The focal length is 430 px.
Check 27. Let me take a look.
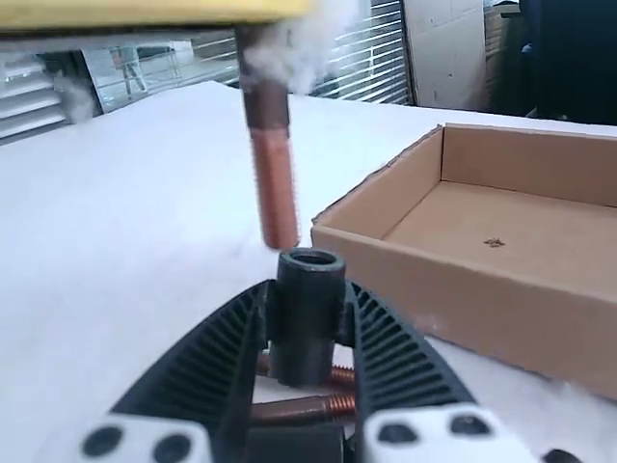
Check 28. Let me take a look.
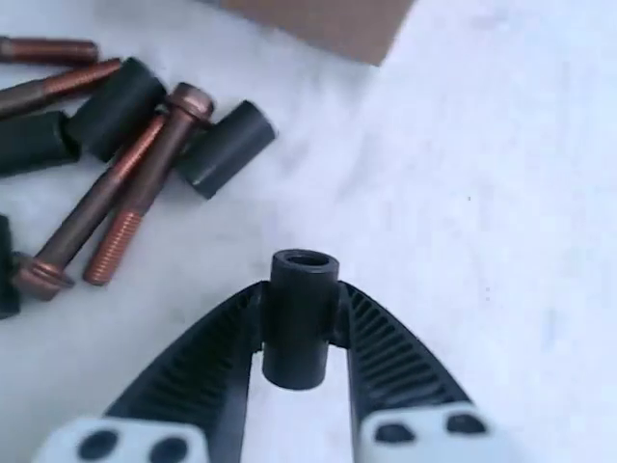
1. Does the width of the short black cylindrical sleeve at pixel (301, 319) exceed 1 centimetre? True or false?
True
